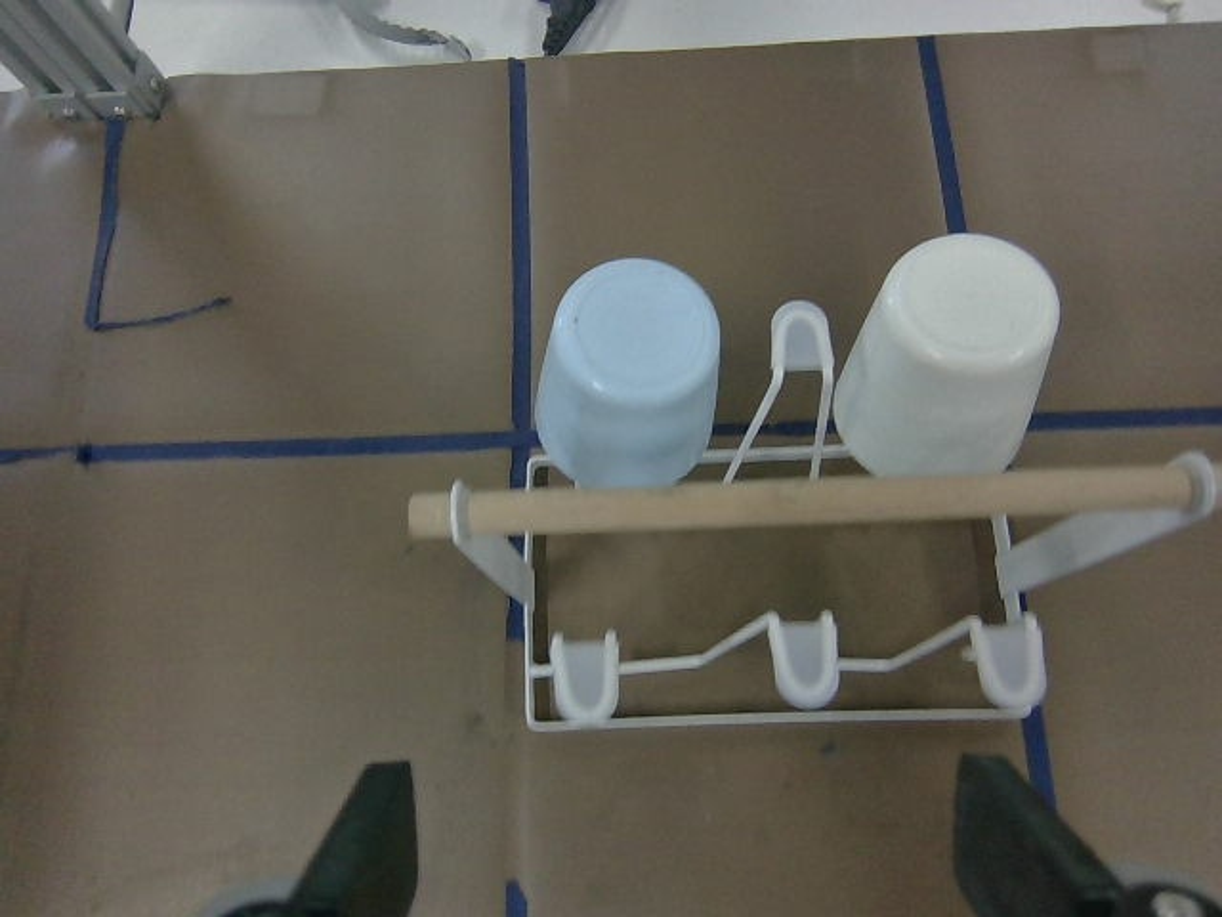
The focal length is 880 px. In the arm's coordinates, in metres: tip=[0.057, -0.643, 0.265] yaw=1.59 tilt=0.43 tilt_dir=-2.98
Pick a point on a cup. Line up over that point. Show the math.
Cup: at (625, 402)
Spot straight below the gripper: (683, 771)
Offset right in the image ≈ -0.014 m
Offset up in the image ≈ 0.117 m
Image right, in the arm's axes = (cos(yaw), sin(yaw)) = (cos(1.59), sin(1.59)) = (-0.019, 1.000)
Image up, in the arm's axes = (-sin(yaw), cos(yaw)) = (-1.000, -0.019)
Move = offset right × image right + offset up × image up = -0.014 × (-0.019, 1.000) + 0.117 × (-1.000, -0.019) = (-0.117, -0.016) m
Target = tip + move = (0.057, -0.643) + (-0.117, -0.016) = (-0.060, -0.659) m
Length of the move = √((-0.117)² + (-0.016)²) = 0.118 m
Lined up before the move (within 0.02 m)? 0.118 ≥ 0.02, so no
